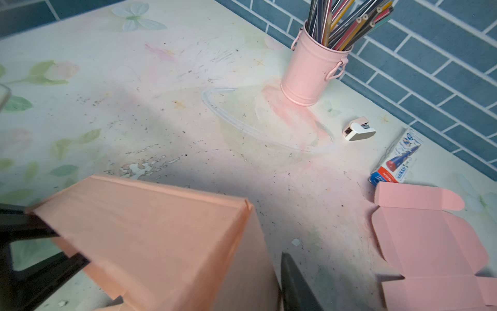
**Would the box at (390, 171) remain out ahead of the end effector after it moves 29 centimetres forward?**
no

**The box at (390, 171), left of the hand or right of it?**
right

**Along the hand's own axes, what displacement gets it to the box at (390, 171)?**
right by 26.9 centimetres, down by 7.7 centimetres, forward by 22.9 centimetres

